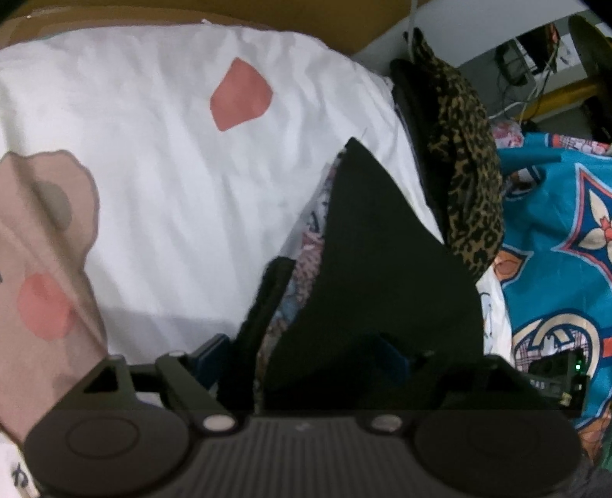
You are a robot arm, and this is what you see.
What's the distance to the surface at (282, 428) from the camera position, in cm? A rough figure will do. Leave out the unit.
5
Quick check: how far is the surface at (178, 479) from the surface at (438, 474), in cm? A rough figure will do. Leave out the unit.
5
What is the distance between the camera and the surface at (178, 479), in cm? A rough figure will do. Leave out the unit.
4
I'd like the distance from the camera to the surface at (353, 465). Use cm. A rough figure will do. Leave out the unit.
4
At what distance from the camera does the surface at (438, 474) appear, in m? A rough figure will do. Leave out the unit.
0.04
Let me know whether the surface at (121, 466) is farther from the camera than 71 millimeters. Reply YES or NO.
NO.
